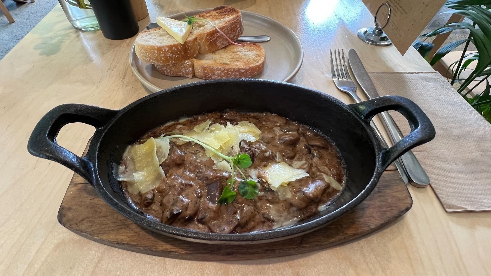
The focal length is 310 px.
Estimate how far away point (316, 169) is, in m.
0.235
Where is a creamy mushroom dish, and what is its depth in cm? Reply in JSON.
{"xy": [232, 173], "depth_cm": 21.6}
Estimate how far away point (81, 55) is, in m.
0.361
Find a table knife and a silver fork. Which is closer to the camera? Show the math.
Table knife: pixel (388, 121), depth ~ 27.5 cm
Silver fork: pixel (351, 90), depth ~ 30.8 cm
Comparison: 27.5 < 30.8
Closer: table knife
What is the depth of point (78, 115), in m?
0.198
